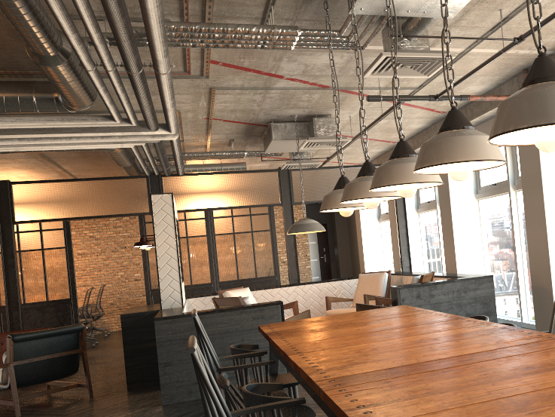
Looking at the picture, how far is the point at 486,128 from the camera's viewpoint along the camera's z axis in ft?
27.6

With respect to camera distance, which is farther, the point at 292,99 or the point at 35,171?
the point at 35,171

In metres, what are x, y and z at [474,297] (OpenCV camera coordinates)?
(2.16, 1.00, 6.74)

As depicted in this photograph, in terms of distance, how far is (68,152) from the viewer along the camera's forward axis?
10446mm

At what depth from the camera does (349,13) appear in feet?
14.1

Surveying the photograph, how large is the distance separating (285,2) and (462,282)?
362cm

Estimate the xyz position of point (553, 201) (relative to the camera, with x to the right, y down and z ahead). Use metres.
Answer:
(2.92, -0.09, 6.32)

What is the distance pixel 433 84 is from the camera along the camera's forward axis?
7154 millimetres

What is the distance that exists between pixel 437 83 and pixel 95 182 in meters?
5.71

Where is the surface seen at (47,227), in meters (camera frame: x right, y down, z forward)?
(-3.53, 0.33, 11.46)

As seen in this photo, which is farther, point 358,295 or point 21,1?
point 358,295

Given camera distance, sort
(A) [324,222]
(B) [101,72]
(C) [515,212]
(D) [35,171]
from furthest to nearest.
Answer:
1. (A) [324,222]
2. (D) [35,171]
3. (C) [515,212]
4. (B) [101,72]

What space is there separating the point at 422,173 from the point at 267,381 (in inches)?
66.8

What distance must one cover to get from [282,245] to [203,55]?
9925 mm

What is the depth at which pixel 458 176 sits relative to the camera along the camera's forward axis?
230 cm

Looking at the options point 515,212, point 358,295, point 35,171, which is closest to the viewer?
point 515,212

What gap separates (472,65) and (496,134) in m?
5.21

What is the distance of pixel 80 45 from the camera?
4.49 metres

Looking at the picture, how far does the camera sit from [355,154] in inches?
486

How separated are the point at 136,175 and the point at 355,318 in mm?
7290

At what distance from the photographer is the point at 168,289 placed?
7562 mm

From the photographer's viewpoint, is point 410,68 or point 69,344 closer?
point 410,68

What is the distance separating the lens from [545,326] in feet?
21.1
